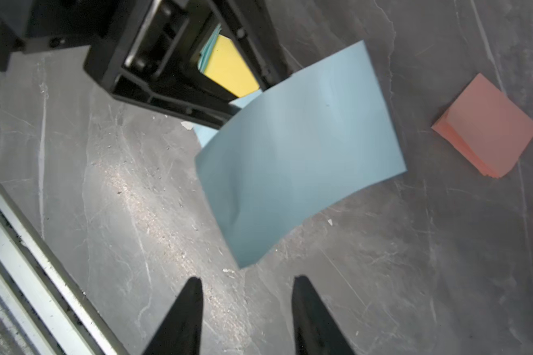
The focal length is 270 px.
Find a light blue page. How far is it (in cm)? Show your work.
Position in the image: (307, 146)
Endpoints: (263, 92), (331, 203)
Size in pixels = √((331 - 263)² + (203 - 92)²) = 130 px
Real size ≈ 4.9 cm
Depth = focal length × real size / size in pixels = 270 × 4.9 / 130 = 10.2 cm
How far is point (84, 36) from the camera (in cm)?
9.4
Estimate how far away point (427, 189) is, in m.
0.274
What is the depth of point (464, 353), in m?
0.254
